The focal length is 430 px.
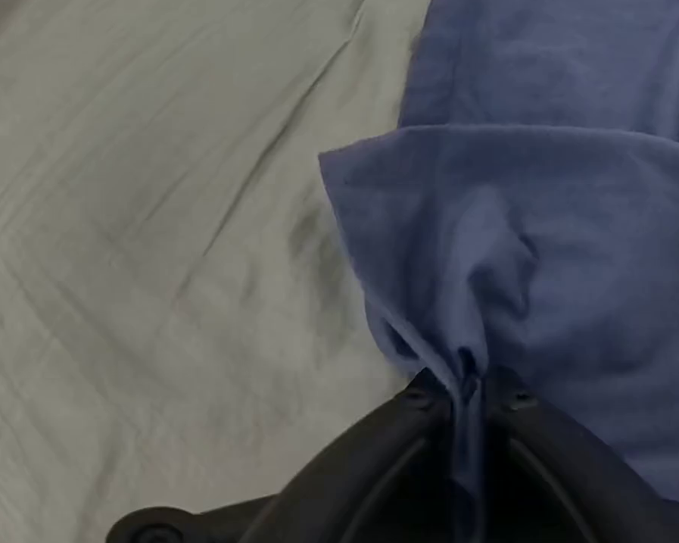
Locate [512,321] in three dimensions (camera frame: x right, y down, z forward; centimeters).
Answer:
(5.0, 1.6, 12.1)

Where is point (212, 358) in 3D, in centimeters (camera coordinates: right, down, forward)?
(-4.1, 2.8, 13.5)

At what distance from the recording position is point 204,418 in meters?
0.127

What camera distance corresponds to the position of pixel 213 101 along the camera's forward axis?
178mm

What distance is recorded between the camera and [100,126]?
7.21 inches

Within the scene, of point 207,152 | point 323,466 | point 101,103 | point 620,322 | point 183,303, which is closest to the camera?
point 323,466

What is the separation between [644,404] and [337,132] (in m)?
0.146

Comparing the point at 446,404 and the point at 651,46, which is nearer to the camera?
the point at 446,404

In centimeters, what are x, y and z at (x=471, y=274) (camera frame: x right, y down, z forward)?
(3.8, 0.1, 12.3)

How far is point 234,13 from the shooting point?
0.203 meters

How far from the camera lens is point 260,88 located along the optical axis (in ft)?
0.578

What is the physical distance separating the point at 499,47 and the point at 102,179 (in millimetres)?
185

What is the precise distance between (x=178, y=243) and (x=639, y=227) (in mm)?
164

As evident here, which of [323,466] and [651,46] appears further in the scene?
[651,46]

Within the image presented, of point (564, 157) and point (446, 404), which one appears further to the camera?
point (564, 157)

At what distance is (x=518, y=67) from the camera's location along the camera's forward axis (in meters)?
0.158

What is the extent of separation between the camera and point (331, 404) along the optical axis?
0.409 feet

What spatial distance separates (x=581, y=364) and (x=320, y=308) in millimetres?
82

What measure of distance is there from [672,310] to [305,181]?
0.137 metres

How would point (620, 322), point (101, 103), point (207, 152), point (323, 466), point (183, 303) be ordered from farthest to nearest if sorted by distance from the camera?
1. point (101, 103)
2. point (207, 152)
3. point (183, 303)
4. point (620, 322)
5. point (323, 466)

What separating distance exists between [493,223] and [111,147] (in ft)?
0.540

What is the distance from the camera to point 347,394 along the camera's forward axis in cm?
12.5

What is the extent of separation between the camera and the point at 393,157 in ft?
0.465
